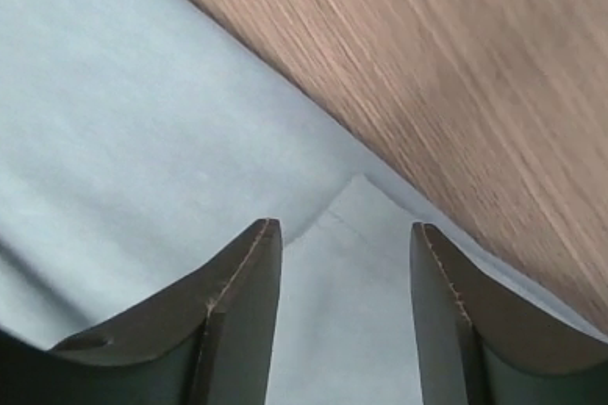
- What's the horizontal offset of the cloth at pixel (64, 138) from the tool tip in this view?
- left: 10.3cm
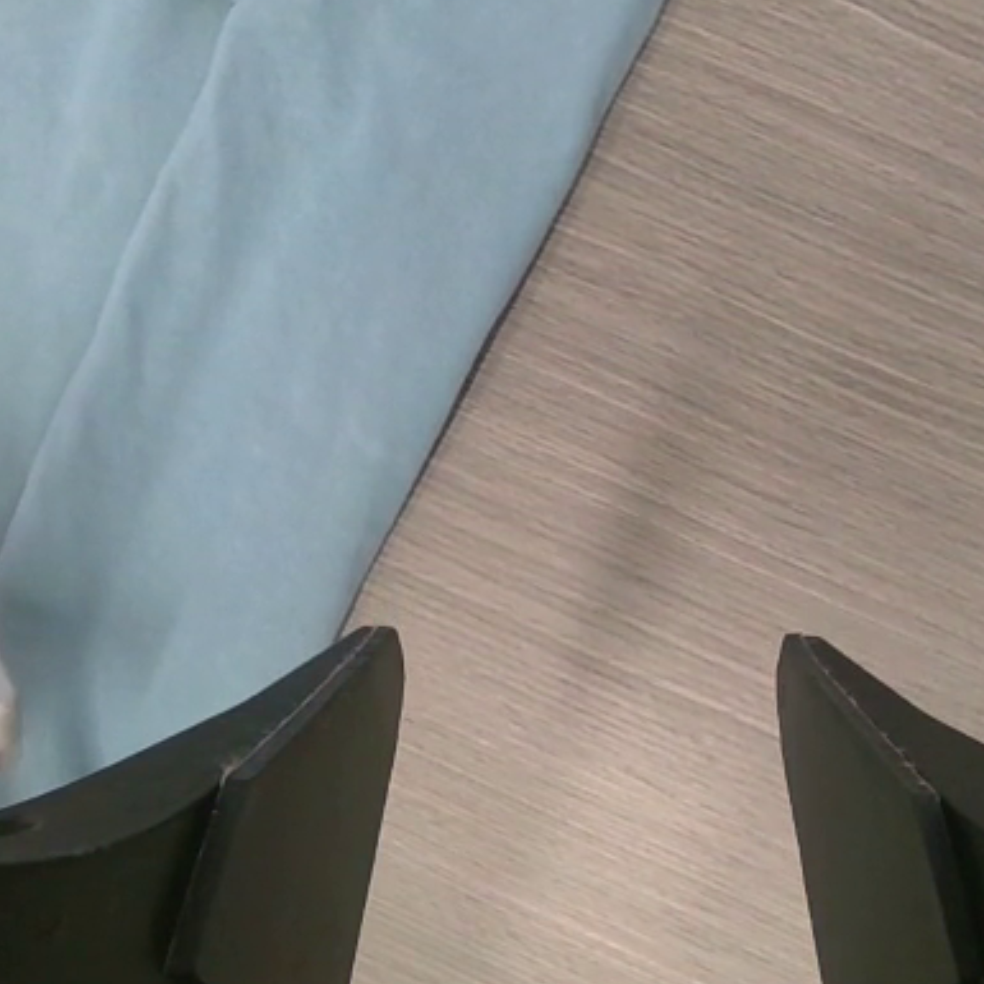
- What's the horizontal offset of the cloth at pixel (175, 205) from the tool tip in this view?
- left: 13.9cm
